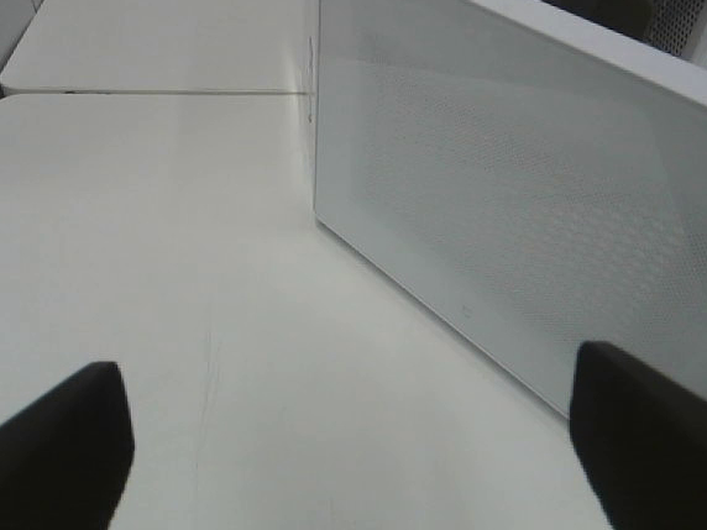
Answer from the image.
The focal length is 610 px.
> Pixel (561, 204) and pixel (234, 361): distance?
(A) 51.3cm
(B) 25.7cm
B
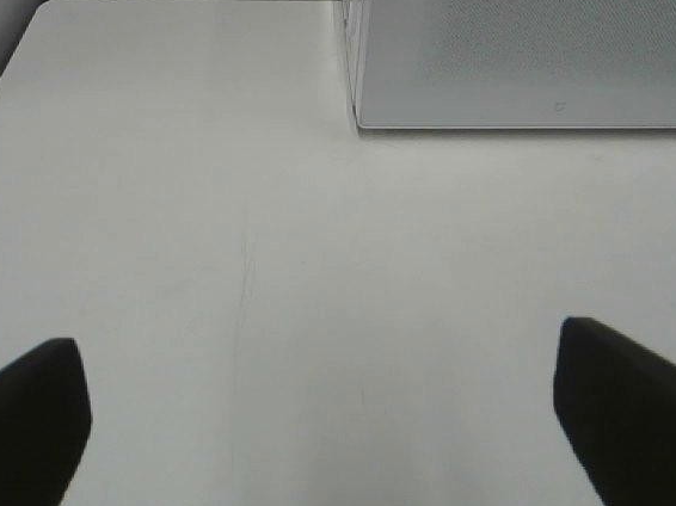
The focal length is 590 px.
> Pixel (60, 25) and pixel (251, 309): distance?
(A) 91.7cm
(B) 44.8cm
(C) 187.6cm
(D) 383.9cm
B
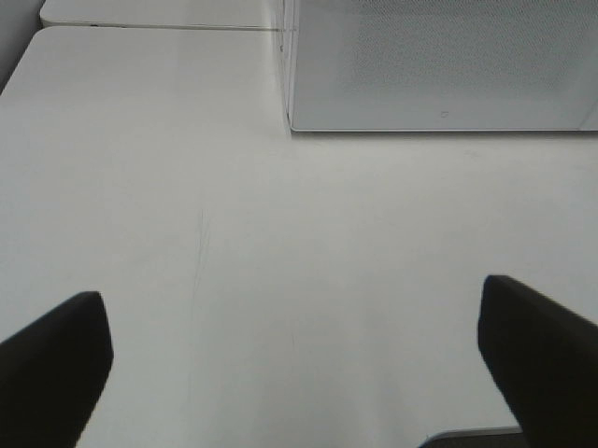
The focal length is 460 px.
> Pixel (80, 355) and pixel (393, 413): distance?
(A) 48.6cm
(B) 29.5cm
B
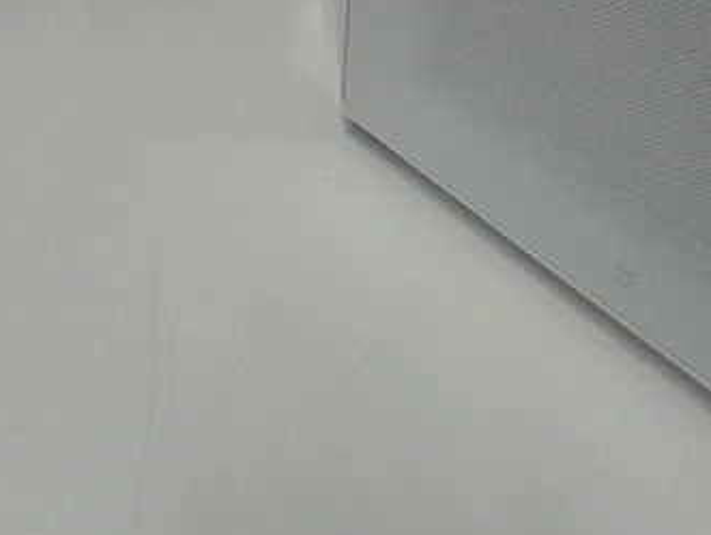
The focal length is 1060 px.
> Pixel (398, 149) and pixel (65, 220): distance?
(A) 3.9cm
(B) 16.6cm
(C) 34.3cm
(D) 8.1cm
B
